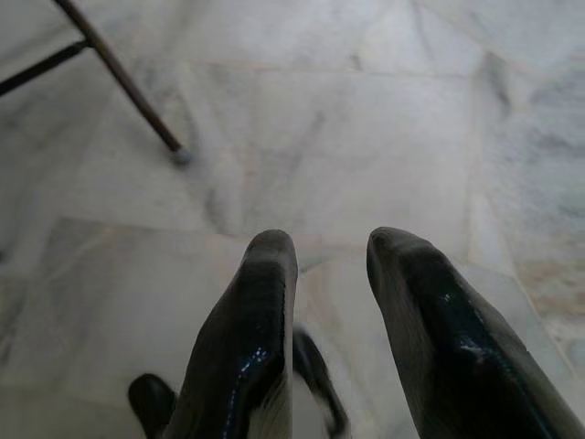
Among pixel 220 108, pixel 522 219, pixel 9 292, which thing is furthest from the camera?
pixel 9 292

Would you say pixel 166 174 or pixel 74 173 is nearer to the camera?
pixel 166 174

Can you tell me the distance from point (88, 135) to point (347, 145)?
57.5 cm

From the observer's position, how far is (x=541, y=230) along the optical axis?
0.622 meters

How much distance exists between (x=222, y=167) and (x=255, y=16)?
0.330m

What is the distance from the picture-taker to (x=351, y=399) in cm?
61.6

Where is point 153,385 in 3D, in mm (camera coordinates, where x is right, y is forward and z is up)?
(-252, 657, -305)

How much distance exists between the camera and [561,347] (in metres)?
0.599

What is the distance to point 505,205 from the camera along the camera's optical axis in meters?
0.633

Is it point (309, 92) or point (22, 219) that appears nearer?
point (309, 92)

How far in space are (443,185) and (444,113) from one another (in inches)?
5.16

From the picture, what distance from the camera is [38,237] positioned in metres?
0.824

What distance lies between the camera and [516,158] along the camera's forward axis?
0.640m

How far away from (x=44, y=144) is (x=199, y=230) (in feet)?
1.538

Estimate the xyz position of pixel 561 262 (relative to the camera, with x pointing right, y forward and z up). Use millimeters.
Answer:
(450, 613, -79)

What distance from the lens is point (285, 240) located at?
93 mm

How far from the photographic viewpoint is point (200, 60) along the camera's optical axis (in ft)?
2.450

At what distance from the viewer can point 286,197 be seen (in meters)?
0.668

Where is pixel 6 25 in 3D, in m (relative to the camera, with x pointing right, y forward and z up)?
(-0.654, 0.839, 0.435)

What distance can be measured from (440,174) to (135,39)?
0.684 metres

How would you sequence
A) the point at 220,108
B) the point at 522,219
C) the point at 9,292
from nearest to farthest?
1. the point at 522,219
2. the point at 220,108
3. the point at 9,292

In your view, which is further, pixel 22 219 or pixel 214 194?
pixel 22 219

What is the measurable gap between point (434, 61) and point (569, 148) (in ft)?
0.914
